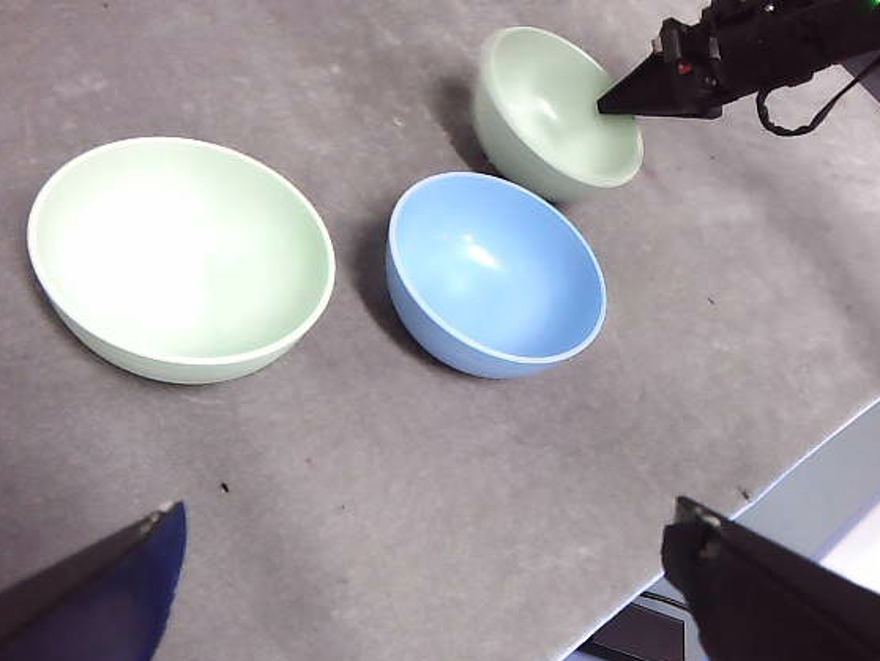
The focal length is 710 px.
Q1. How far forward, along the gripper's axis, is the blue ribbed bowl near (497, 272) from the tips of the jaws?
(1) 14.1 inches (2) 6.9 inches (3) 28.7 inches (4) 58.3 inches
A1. 1

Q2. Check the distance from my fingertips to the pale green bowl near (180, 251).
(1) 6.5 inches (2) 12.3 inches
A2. 2

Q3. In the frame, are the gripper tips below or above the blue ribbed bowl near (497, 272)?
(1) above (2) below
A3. 2

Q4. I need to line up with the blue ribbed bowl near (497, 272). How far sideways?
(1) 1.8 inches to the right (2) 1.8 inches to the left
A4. 1

